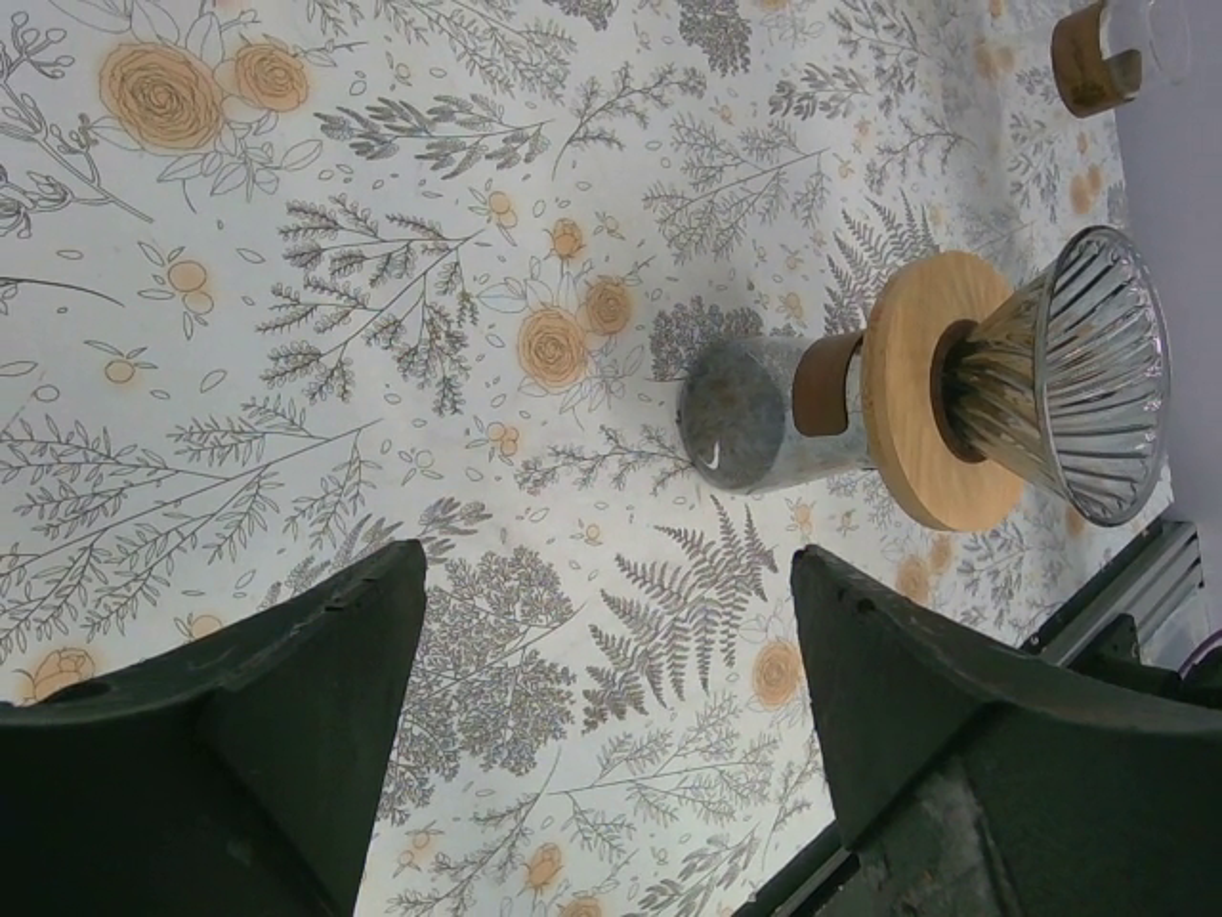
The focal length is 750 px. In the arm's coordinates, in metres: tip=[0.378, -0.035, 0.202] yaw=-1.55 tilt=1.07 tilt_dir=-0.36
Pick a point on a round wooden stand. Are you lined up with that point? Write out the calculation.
Round wooden stand: at (951, 287)
Spot straight below the gripper: (345, 542)
Gap right in the picture ≈ 0.203 m
Gap up in the picture ≈ 0.110 m
Picture right, in the arm's axes = (cos(yaw), sin(yaw)) = (cos(-1.55), sin(-1.55)) = (0.021, -1.000)
Picture up, in the arm's axes = (-sin(yaw), cos(yaw)) = (1.000, 0.021)
Move = gap right × picture right + gap up × picture up = 0.203 × (0.021, -1.000) + 0.110 × (1.000, 0.021) = (0.114, -0.201) m
Goal = tip + move = (0.378, -0.035) + (0.114, -0.201) = (0.492, -0.236) m
Distance to move = √(0.114² + (-0.201)²) = 0.231 m
Lined up (within 0.02 m)? 0.231 ≥ 0.02, so no
